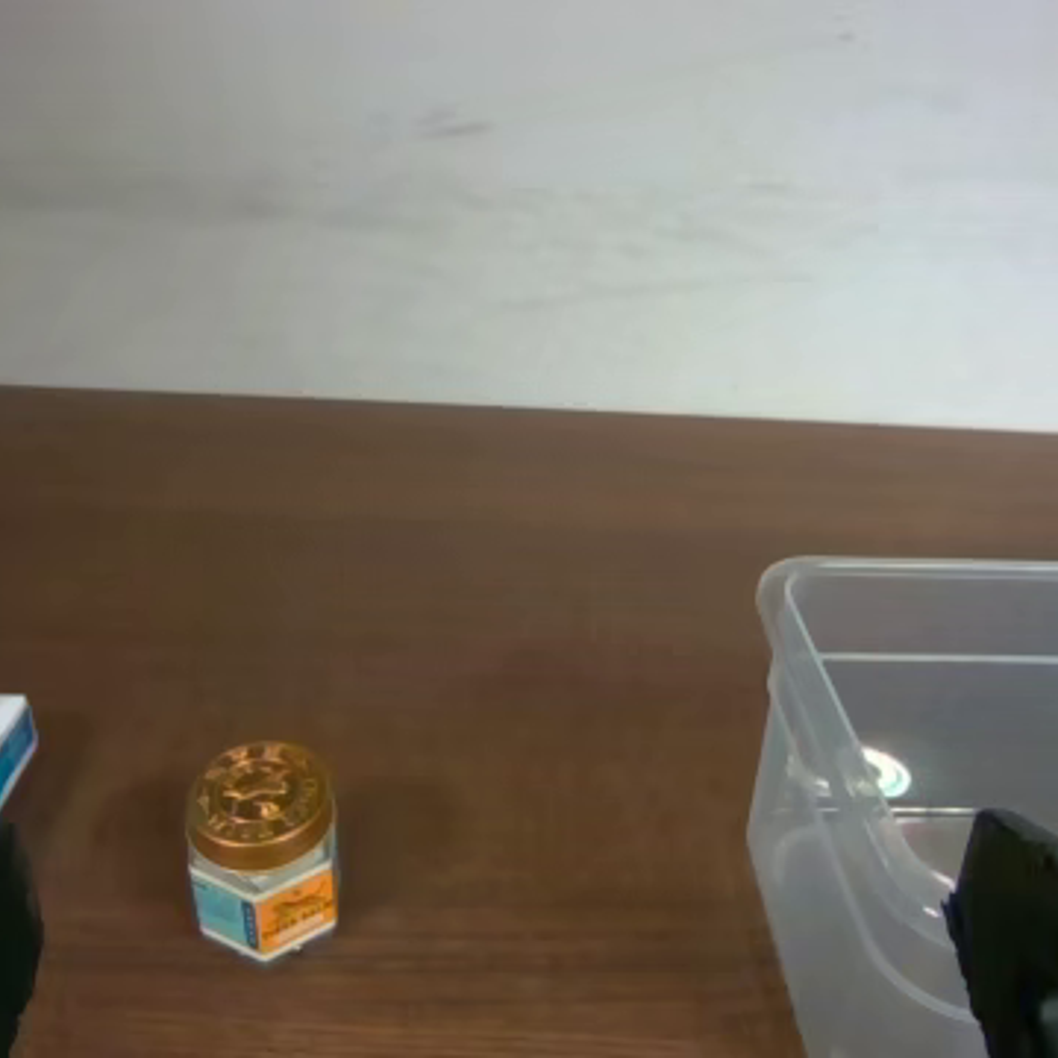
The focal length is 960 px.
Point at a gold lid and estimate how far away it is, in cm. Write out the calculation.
Location: (263, 789)
Endpoints: (189, 806), (333, 806)
Size in the image = 333 - 189 = 144 px
Physical size ≈ 3.9 cm
Depth = focal length * physical size / size in the image = 960 * 3.9 / 144 = 26.0 cm
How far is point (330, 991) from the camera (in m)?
0.266
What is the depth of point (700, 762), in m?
0.351
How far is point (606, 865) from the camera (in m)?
0.308
